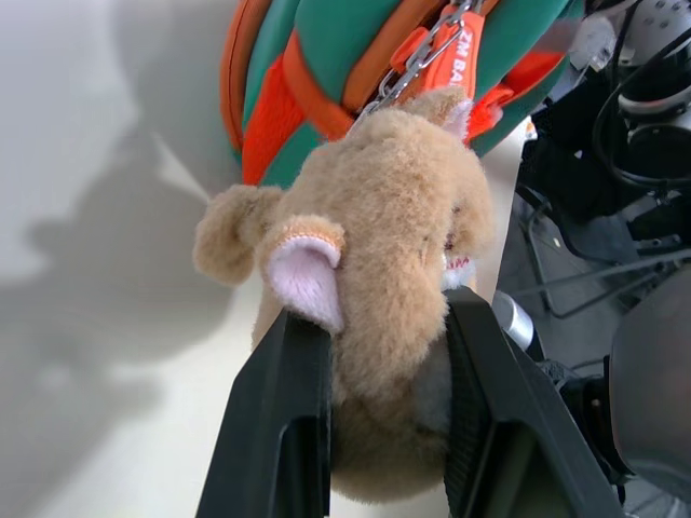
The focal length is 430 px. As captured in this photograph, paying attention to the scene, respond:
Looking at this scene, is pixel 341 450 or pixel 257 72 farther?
pixel 257 72

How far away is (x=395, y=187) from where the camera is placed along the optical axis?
2.94 inches

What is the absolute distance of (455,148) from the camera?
0.085m

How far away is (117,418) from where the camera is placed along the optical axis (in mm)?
181

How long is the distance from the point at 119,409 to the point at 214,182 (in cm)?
12.7

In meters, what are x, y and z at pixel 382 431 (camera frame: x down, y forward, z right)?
(0.028, 0.070, 0.006)

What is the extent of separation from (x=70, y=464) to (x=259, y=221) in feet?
0.464

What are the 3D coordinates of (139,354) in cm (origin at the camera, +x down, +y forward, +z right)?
(4.3, 19.4, -9.4)

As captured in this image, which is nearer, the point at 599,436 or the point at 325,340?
the point at 325,340

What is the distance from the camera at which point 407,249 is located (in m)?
0.071

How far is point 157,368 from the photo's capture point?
19.5 centimetres

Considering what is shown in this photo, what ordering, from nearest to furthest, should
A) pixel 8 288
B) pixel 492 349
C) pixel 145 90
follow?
1. pixel 492 349
2. pixel 8 288
3. pixel 145 90

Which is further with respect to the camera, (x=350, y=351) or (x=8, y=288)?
(x=8, y=288)

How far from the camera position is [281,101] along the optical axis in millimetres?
173

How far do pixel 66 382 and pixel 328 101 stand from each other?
15.9 centimetres

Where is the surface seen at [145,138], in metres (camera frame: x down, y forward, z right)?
(-0.068, 0.235, -0.111)

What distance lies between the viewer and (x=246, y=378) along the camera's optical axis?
65 millimetres

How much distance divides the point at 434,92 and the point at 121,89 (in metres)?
0.212

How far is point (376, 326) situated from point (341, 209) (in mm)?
23

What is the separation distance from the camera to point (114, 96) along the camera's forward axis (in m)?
0.237

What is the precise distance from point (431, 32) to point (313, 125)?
0.189 ft

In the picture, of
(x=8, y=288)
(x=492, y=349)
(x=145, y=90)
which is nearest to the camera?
(x=492, y=349)

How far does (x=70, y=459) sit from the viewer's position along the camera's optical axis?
16.9 centimetres
